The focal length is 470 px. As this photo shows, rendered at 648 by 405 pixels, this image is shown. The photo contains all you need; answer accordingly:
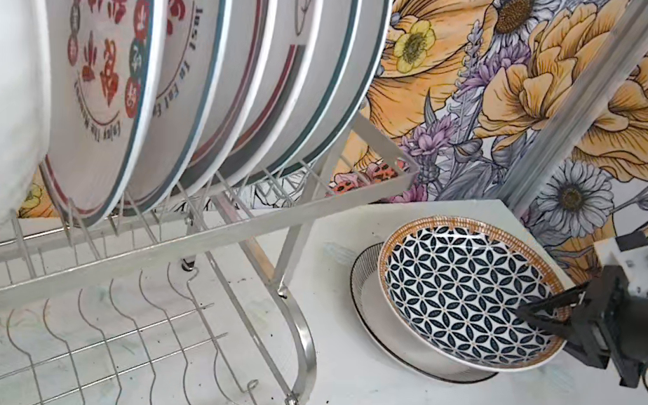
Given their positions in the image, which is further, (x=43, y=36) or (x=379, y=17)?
(x=379, y=17)

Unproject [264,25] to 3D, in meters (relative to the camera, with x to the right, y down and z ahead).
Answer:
(-0.027, -0.069, 0.200)

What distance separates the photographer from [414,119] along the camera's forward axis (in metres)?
0.75

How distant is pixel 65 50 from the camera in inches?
10.64

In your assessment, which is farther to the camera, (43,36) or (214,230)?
(214,230)

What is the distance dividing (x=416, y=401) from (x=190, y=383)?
260 millimetres

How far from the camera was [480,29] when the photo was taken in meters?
0.69

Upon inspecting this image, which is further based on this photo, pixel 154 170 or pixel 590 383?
pixel 590 383

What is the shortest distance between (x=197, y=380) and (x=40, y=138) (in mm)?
381

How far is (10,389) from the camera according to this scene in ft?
1.33

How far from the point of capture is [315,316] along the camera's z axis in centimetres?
60.3

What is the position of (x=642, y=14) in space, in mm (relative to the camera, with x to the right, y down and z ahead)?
(431, -244, 780)

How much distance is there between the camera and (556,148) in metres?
0.91

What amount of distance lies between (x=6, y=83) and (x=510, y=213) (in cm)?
89.1

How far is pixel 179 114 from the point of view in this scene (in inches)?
7.55

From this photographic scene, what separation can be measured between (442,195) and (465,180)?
44mm

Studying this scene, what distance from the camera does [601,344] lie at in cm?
51.1

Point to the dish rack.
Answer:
(40, 282)
